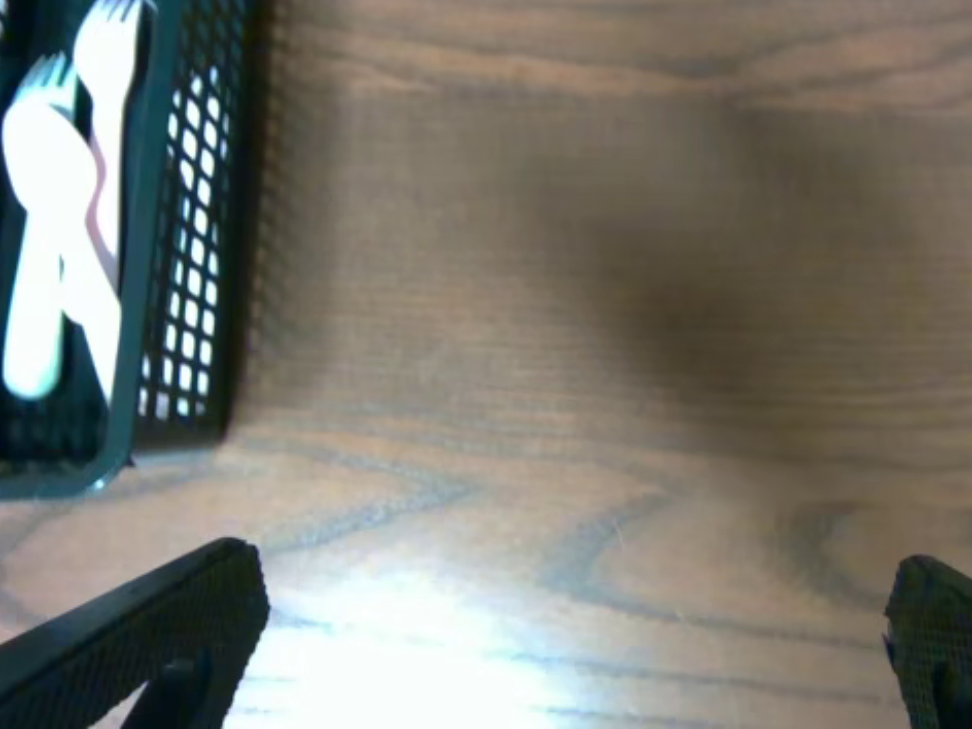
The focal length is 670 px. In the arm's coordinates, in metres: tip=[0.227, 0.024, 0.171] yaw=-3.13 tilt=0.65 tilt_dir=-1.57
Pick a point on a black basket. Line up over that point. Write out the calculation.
Black basket: at (7, 449)
Spot straight below the gripper: (567, 540)
Offset right in the picture ≈ -0.231 m
Offset up in the picture ≈ 0.033 m
Picture right, in the arm's axes = (cos(yaw), sin(yaw)) = (cos(-3.13), sin(-3.13)) = (-1.000, -0.012)
Picture up, in the arm's axes = (-sin(yaw), cos(yaw)) = (0.012, -1.000)
Move = offset right * picture right + offset up * picture up = -0.231 * (-1.000, -0.012) + 0.033 * (0.012, -1.000) = (0.231, -0.030) m
Target = tip + move = (0.227, 0.024) + (0.231, -0.030) = (0.458, -0.006) m
Length of the move = sqrt(0.231^2 + (-0.030)^2) = 0.233 m
Already lined up (within 0.02 m)? 0.233 >= 0.02, so no
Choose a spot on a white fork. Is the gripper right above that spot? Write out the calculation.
White fork: at (108, 31)
Spot straight below the gripper: (567, 540)
Offset right in the picture ≈ -0.209 m
Offset up in the picture ≈ 0.218 m
Picture right, in the arm's axes = (cos(yaw), sin(yaw)) = (cos(-3.13), sin(-3.13)) = (-1.000, -0.012)
Picture up, in the arm's axes = (-sin(yaw), cos(yaw)) = (0.012, -1.000)
Move = offset right * picture right + offset up * picture up = -0.209 * (-1.000, -0.012) + 0.218 * (0.012, -1.000) = (0.212, -0.215) m
Target = tip + move = (0.227, 0.024) + (0.212, -0.215) = (0.439, -0.191) m
Length of the move = sqrt(0.212^2 + (-0.215)^2) = 0.302 m
Lined up (within 0.02 m)? 0.302 >= 0.02, so no
